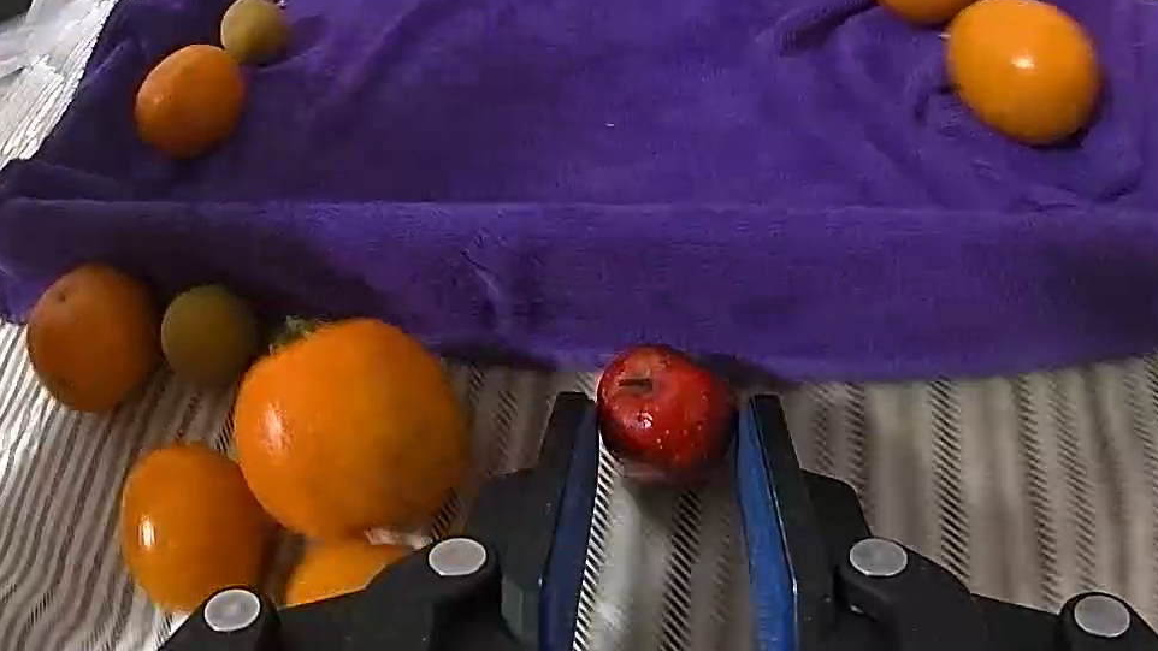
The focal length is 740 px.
Determine the physical width of the small red apple. Report lengths in m.
about 0.021 m
The purple towel @ (x=589, y=96) — depth? Report lengths in m.
about 0.196 m
What's the camera's distance to the small red apple? Report lengths in m.
about 0.111 m
